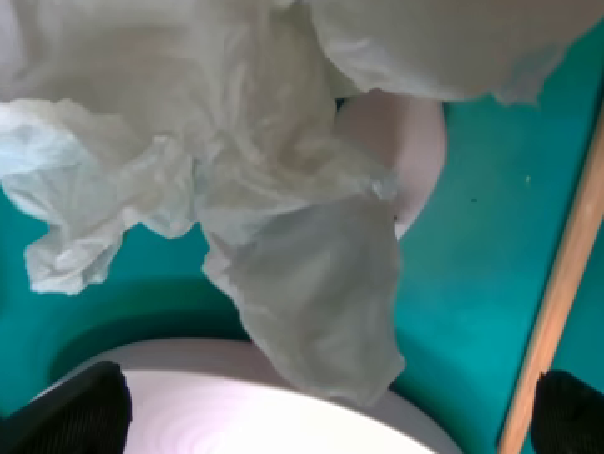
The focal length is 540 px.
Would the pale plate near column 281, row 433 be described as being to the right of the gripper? No
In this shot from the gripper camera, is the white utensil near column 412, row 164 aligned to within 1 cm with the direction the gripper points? No
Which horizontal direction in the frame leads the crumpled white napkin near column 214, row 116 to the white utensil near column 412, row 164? right
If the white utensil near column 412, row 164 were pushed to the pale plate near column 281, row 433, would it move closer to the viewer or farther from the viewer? farther
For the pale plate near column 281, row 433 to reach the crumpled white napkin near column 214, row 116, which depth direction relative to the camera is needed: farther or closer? closer
